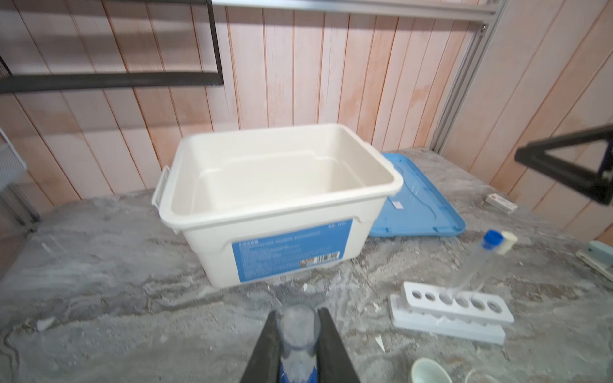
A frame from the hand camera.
Operator: How far do you reckon the spot at pixel x=384, y=135 is from the spot at pixel x=464, y=43? Report lengths in m. Format: JSON
Robot: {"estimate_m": 0.325}
Operator: Give the depth of the spot at pixel x=190, y=348 relative to the camera. Report lengths in m. Format: JSON
Robot: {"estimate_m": 0.291}
Operator: Of the spot at pixel x=323, y=75 and the spot at pixel x=275, y=164, which lies nearer to the camera? Format: JSON
Robot: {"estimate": "spot at pixel x=275, y=164"}
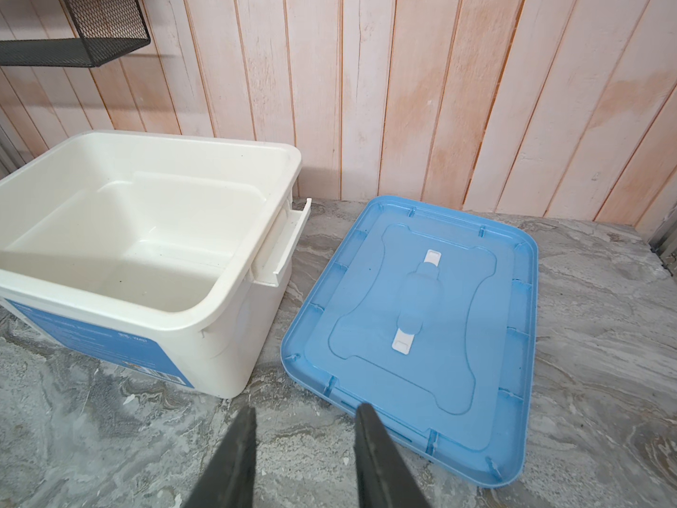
Operator: How far do you reckon the spot at pixel x=192, y=363 is from the spot at pixel x=209, y=30? Report lengths in m. Format: JSON
Robot: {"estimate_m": 0.423}
Operator: Give the depth of the spot at pixel x=192, y=363 relative to the camera. Report lengths in m. Format: JSON
Robot: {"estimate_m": 0.261}
Operator: Of the spot at pixel x=540, y=479 and the spot at pixel x=209, y=30, which lies nearer to the camera? Format: JSON
Robot: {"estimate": "spot at pixel x=540, y=479"}
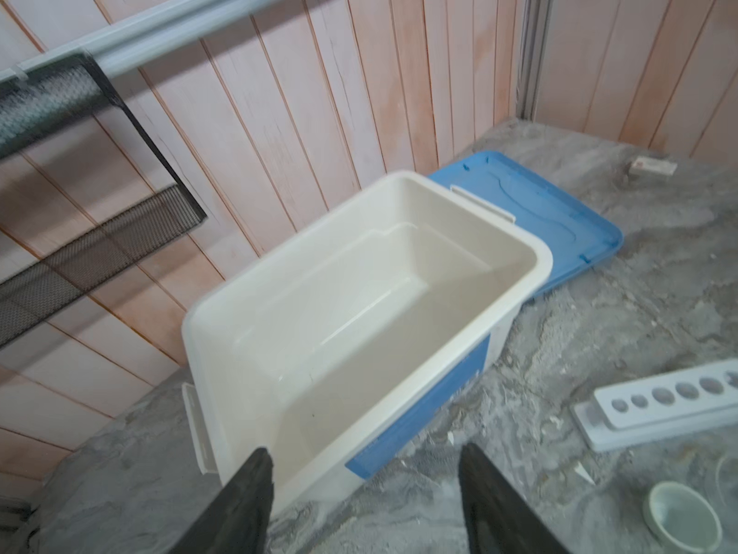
Operator: How far do you reckon the spot at pixel x=145, y=267 is from the spot at pixel x=193, y=259? Report lengths in m. Format: JSON
Robot: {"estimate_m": 0.059}
Operator: Give the depth of the spot at pixel x=355, y=191 relative to the camera. Report lengths in m. Format: JSON
Robot: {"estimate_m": 0.592}
Operator: Of the spot at pixel x=207, y=465 and the spot at pixel x=193, y=259, which lies nearer to the camera? Format: JSON
Robot: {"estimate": "spot at pixel x=207, y=465"}
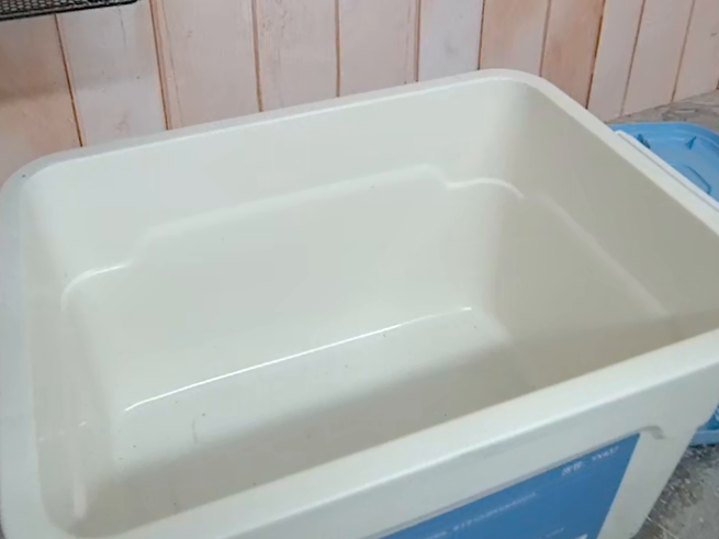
Operator: How far do you reckon the spot at pixel x=244, y=227 is from the spot at pixel x=332, y=79? Report lengths in m. Format: JSON
Robot: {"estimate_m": 0.205}
Operator: Give the depth of the spot at pixel x=681, y=187 relative to the camera. Report lengths in m. Format: JSON
Robot: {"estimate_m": 0.378}
Operator: Of the spot at pixel x=611, y=167 and the spot at pixel x=332, y=79, which lies nearer to the camera? Format: JSON
Robot: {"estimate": "spot at pixel x=611, y=167"}
